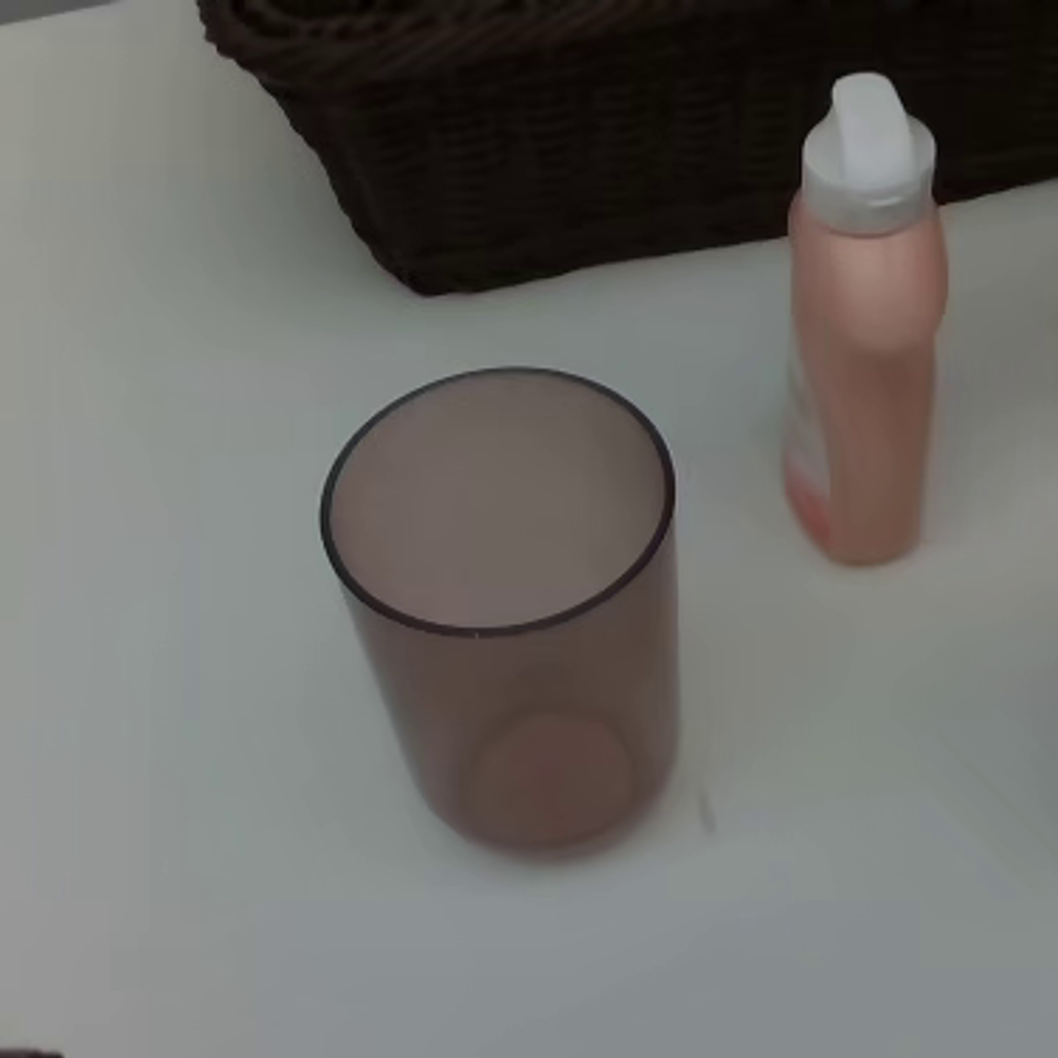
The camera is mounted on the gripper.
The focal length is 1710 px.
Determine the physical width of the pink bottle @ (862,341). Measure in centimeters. 3.3 cm.
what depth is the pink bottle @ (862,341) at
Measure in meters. 0.385 m.
